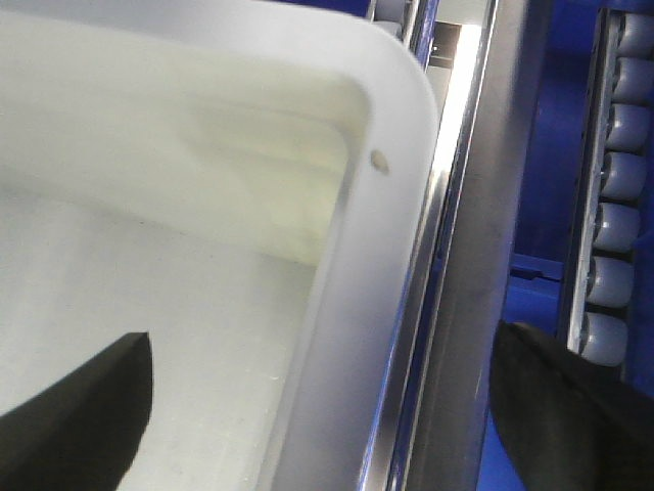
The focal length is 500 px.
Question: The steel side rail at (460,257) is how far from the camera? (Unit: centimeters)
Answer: Approx. 28.3 cm

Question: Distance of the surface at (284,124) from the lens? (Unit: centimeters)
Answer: Approx. 13.9 cm

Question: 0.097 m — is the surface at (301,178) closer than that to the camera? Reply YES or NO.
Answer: NO

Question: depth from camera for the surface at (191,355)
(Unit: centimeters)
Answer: Approx. 32.3 cm

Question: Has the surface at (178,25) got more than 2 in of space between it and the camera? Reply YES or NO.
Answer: YES

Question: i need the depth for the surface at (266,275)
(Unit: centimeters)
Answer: Approx. 33.2 cm

